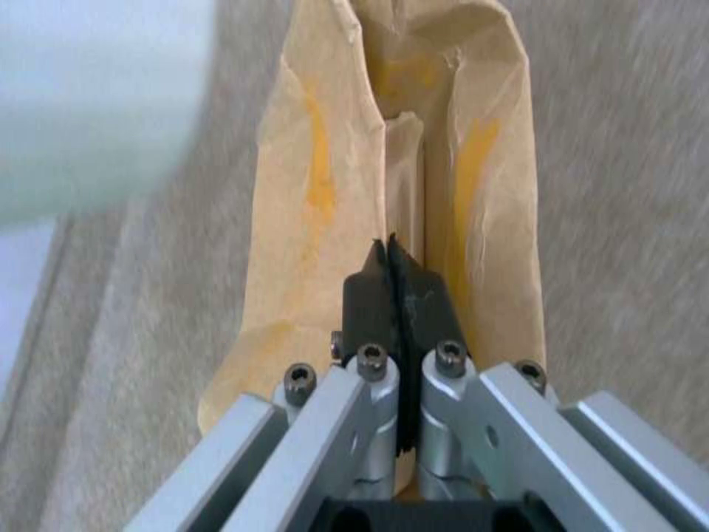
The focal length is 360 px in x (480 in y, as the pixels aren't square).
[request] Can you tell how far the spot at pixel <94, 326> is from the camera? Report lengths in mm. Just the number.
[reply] 517
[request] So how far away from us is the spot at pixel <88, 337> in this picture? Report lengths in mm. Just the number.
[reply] 517
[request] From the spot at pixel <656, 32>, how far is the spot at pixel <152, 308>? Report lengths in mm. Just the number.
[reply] 566
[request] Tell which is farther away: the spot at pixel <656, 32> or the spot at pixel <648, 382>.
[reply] spot at pixel <656, 32>
